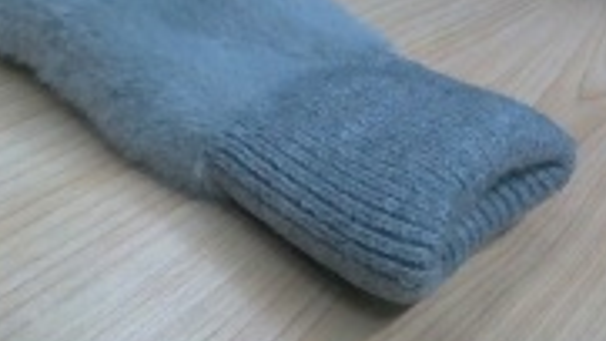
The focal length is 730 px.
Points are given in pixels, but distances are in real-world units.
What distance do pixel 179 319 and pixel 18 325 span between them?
0.035 meters

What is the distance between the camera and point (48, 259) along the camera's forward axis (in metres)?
0.168

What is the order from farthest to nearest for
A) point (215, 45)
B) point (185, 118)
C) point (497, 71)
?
point (497, 71) → point (215, 45) → point (185, 118)

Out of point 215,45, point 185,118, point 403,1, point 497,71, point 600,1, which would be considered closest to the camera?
point 185,118

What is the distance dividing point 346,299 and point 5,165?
0.097 metres

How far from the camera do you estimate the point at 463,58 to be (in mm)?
287

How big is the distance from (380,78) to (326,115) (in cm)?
2.2

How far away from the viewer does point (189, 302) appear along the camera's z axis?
16.7 centimetres

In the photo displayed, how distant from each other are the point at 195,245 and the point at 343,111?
0.164ft

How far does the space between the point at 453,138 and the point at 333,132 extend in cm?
2.8

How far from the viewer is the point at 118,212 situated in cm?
18.6

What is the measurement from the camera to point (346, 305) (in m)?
0.177

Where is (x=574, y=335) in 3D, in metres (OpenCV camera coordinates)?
(0.065, 0.040, 0.184)

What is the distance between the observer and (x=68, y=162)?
0.196 metres

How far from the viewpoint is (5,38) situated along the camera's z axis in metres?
0.214

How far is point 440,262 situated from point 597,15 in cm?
22.1

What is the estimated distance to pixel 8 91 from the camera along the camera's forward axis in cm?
21.6

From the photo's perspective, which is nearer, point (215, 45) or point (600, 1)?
point (215, 45)

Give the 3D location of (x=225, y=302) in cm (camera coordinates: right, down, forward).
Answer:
(-1.8, 3.1, 17.0)

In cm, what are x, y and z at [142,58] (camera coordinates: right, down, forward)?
(-4.6, -3.2, 20.2)

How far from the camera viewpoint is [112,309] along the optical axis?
0.528ft

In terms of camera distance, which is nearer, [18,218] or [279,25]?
[18,218]

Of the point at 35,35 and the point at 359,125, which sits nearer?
the point at 359,125
